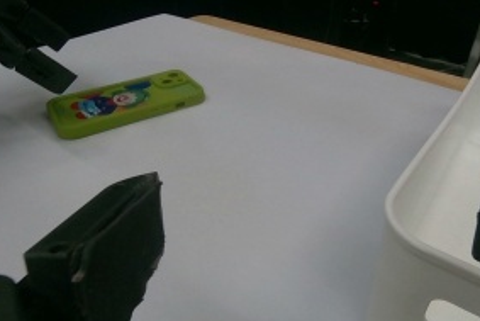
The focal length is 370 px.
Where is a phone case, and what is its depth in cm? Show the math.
Pixel: (95, 109)
Edges: (52, 121), (197, 85)
Size in the image = sqrt((197 - 52)^2 + (121 - 85)^2) = 149 px
Physical size: about 14.8 cm
Depth = focal length * physical size / size in the image = 370 * 14.8 / 149 = 36.8 cm
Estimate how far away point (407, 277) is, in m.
0.140
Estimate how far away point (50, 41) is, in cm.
37.6
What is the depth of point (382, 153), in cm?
33.5
